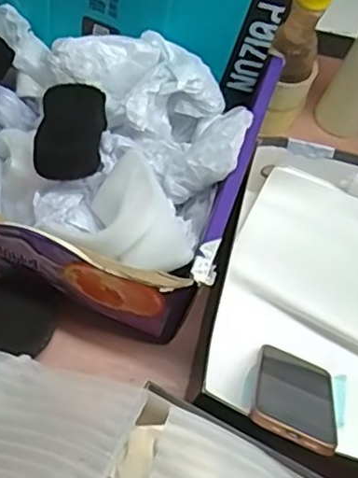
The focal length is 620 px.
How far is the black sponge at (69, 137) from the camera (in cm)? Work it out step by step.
Opposite edges: (69, 83), (69, 180)
Real size ≈ 9.6 cm
Size in pixels = 180 − 83 = 97 px
Depth = focal length × real size / size in pixels = 620 × 9.6 / 97 = 61.4 cm
